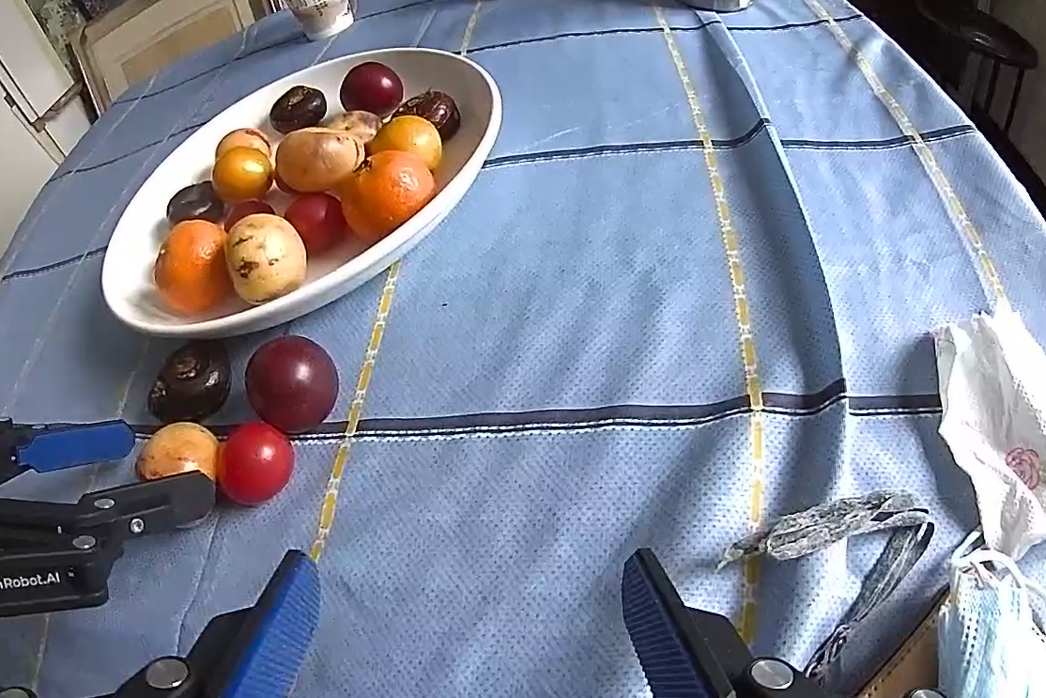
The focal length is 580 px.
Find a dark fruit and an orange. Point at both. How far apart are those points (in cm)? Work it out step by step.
Dark fruit: pixel (289, 376), depth: about 21.6 cm
Orange: pixel (388, 189), depth: about 23.9 cm
Difference in the image plane: about 9.0 cm
Depth difference = 23.9 - 21.6 = 2.3 cm
Total distance = sqrt(difference in the image plane^2 + depth difference^2) = sqrt(9.0^2 + 2.3^2) = 9.3 cm
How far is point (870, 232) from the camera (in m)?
0.214
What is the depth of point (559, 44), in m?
0.362
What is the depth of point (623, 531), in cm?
18.3
